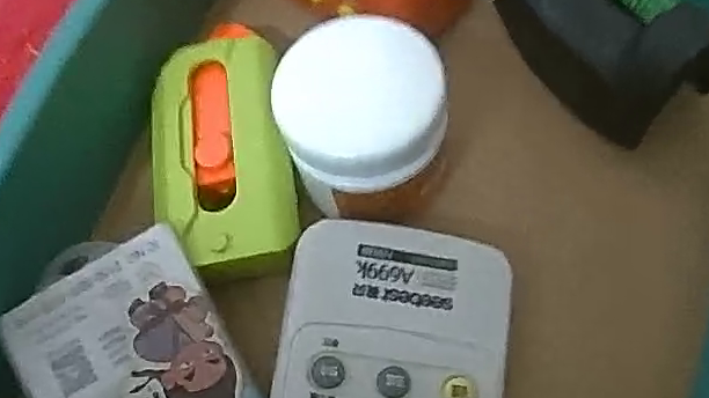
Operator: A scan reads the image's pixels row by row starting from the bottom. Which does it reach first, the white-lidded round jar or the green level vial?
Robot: The white-lidded round jar
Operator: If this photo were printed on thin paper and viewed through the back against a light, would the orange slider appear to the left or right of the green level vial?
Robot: Right
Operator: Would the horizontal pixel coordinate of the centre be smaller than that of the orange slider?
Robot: No
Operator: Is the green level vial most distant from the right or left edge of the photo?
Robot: Left
